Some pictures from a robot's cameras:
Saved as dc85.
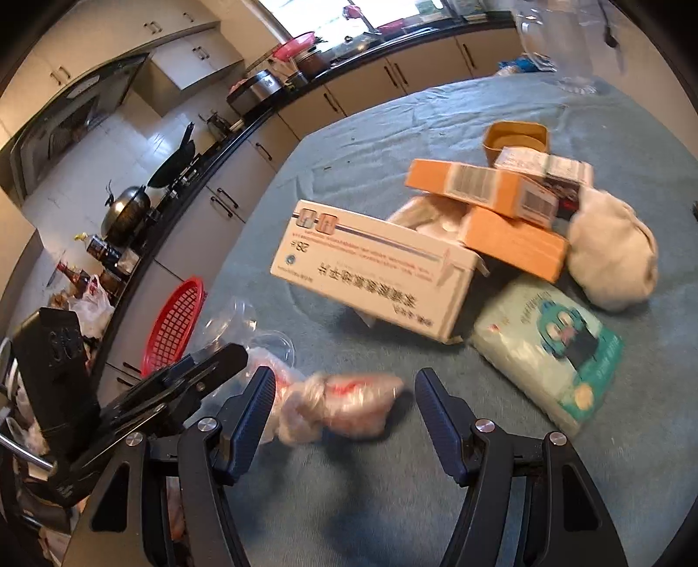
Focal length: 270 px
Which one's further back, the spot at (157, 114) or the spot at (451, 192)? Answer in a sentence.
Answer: For the spot at (157, 114) versus the spot at (451, 192), the deeper object is the spot at (157, 114).
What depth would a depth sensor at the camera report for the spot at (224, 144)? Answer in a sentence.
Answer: The camera sees the spot at (224, 144) at a depth of 1235 millimetres.
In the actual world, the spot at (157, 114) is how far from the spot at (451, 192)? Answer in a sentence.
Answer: A straight line from the spot at (157, 114) to the spot at (451, 192) would be 1933 millimetres long.
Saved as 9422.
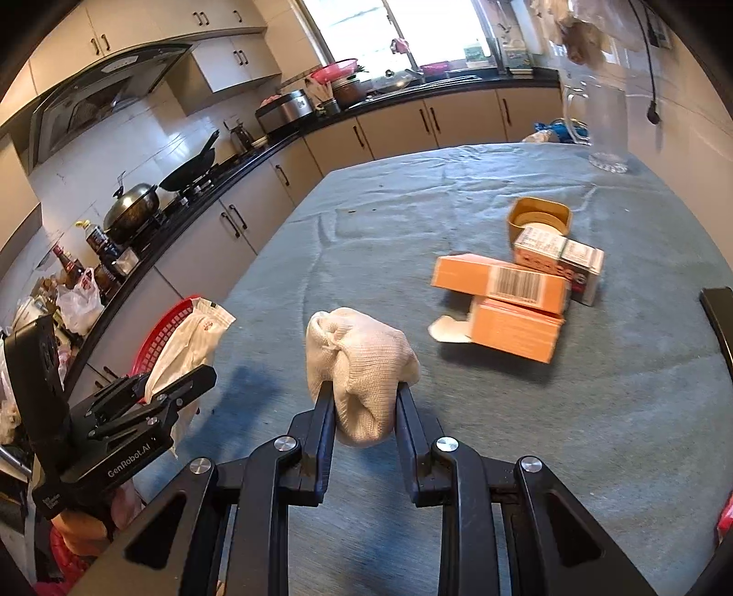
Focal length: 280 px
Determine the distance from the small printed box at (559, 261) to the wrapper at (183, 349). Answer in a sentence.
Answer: The Euclidean distance from the small printed box at (559, 261) to the wrapper at (183, 349) measures 301 millimetres.
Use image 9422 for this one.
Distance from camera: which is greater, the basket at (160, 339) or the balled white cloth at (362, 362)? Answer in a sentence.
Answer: As for the basket at (160, 339) and the balled white cloth at (362, 362), the farther away is the basket.
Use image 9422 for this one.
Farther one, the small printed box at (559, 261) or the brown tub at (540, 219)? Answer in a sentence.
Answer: Between the small printed box at (559, 261) and the brown tub at (540, 219), the more distant from the lens is the brown tub.
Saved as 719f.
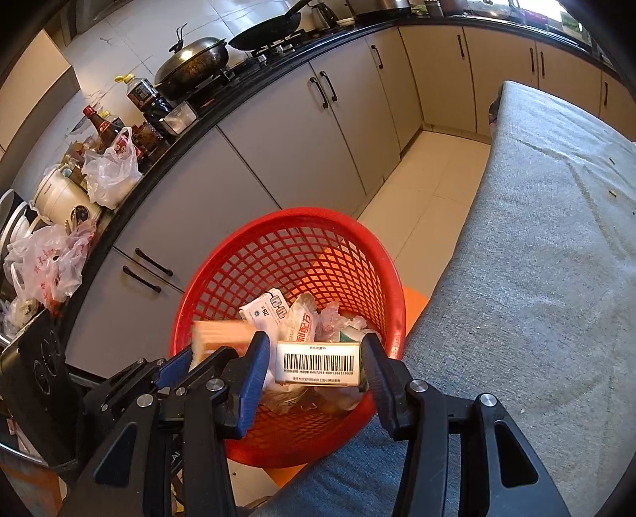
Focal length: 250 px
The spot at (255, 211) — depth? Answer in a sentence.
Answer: The estimated depth of the spot at (255, 211) from the camera is 705 millimetres.
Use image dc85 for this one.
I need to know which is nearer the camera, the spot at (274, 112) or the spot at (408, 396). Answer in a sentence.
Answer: Of the spot at (408, 396) and the spot at (274, 112), the one nearer the lens is the spot at (408, 396).
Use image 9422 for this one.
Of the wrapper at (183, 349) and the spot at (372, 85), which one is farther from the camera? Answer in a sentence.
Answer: Checking the spot at (372, 85) against the wrapper at (183, 349), the farther from the camera turns out to be the spot at (372, 85).
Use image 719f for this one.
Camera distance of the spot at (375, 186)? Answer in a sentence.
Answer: The z-distance from the camera to the spot at (375, 186) is 1122 millimetres.
